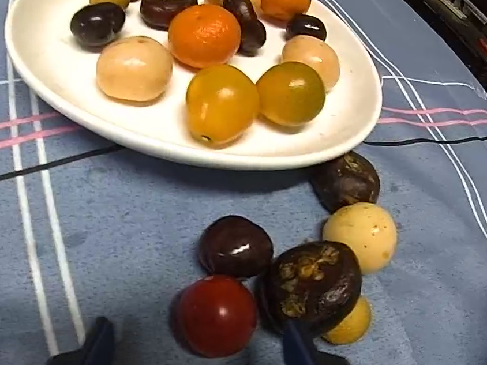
Operator: If this photo were rotated 180 degrees, which side would the plate at column 48, row 59 be on, right or left?
Robot: Right.
Operator: With x counting up from the image's left edge, would assigning the small yellow fruit at column 352, row 327's x to the red fruit at column 218, row 317 by mistake give an x that is too small or too large?
Robot: Too large.
Operator: From the camera's perspective, is 'to the left of the small yellow fruit at column 352, row 327' a wrong description of where the red fruit at column 218, row 317 is?
Robot: No.
Operator: Pushing the plate at column 48, row 59 leftward: does that bring it nearer the image centre?
Robot: No.
